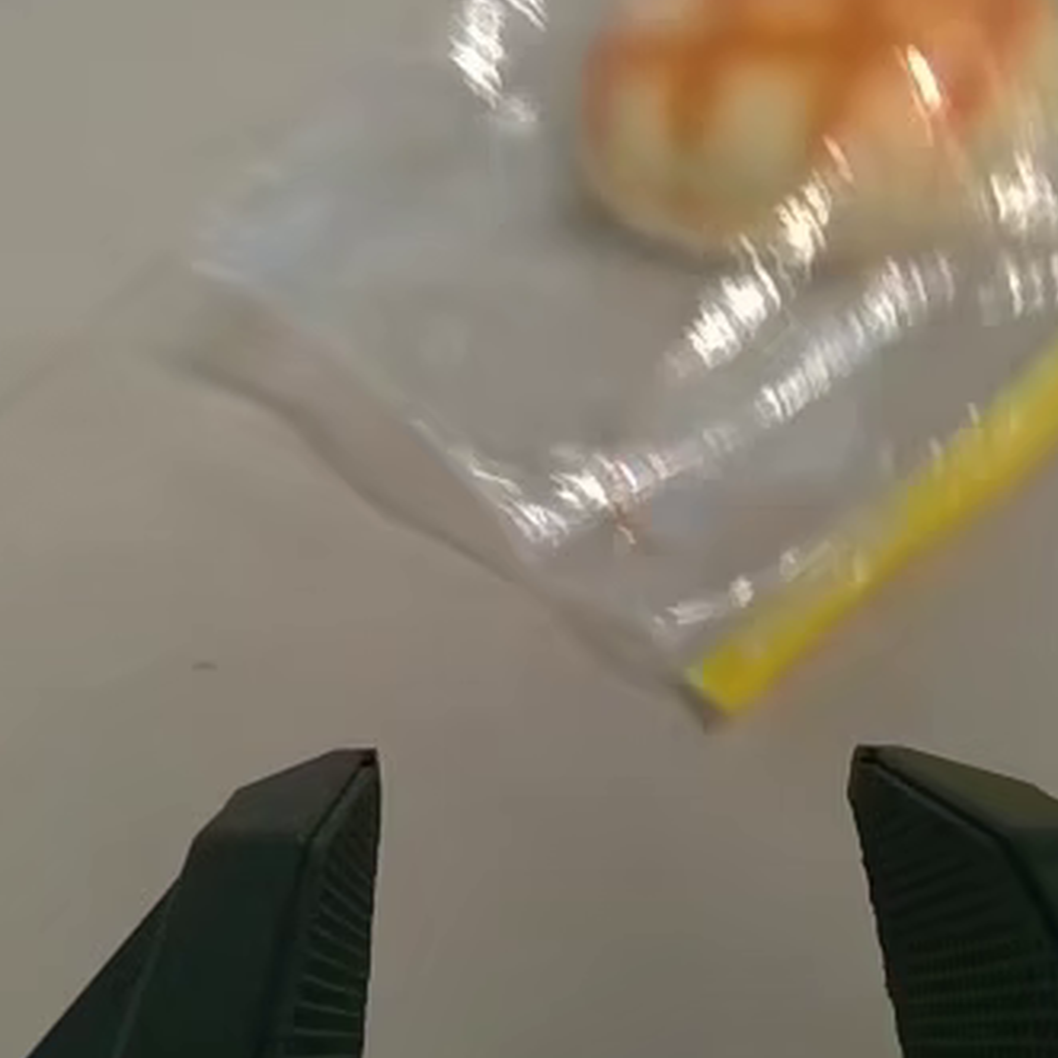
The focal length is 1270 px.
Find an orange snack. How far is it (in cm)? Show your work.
Location: (807, 68)
Edges: (586, 84), (1056, 84)
Size in pixels = 1056 - 586 = 470 px
True size ≈ 8.1 cm
Distance = focal length * true size / size in pixels = 1270 * 8.1 / 470 = 21.9 cm
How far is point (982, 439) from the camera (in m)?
0.175
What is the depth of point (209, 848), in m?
0.077
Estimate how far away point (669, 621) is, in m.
0.167
